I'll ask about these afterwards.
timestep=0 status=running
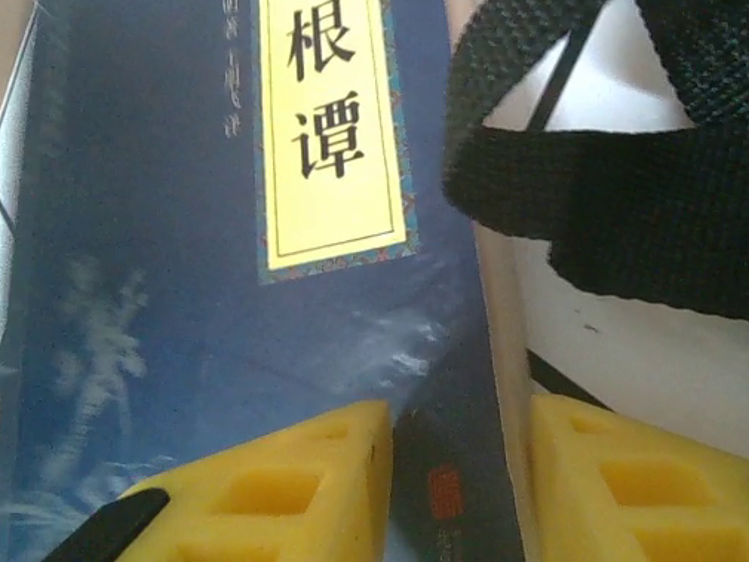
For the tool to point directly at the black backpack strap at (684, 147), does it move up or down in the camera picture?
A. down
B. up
B

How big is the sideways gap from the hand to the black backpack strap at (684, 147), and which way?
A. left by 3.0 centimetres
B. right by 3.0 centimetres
B

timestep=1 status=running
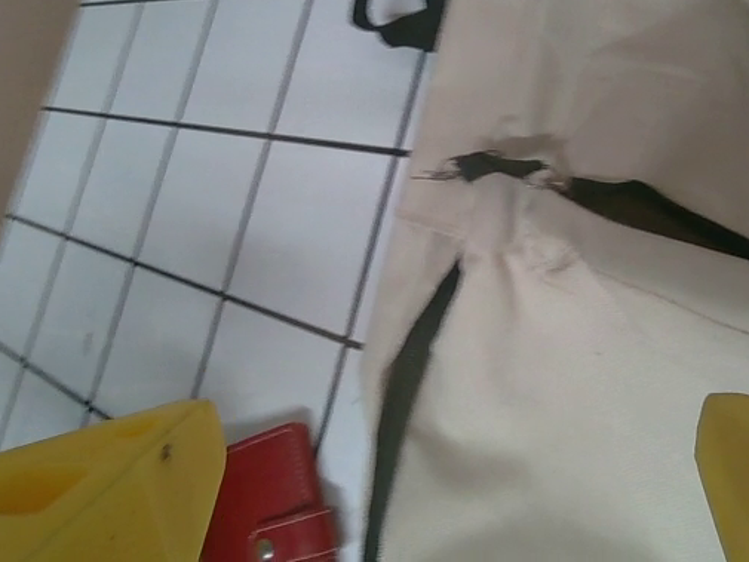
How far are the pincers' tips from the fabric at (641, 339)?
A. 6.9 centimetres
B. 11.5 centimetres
B

